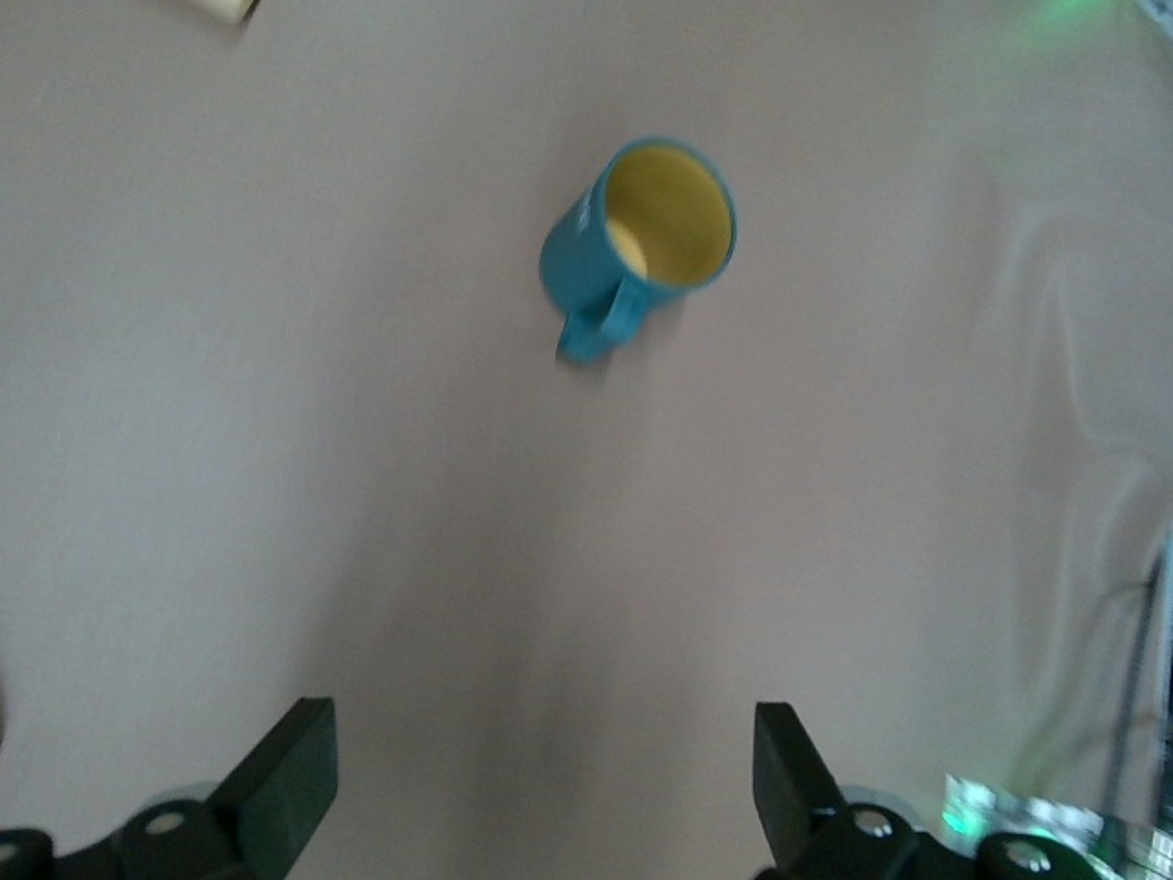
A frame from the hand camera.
A gripper closing on the cup needs an opening of about 68 mm.
The picture puts the cup at a depth of 434 mm.
At its longest, the cup measures roughly 117 mm.
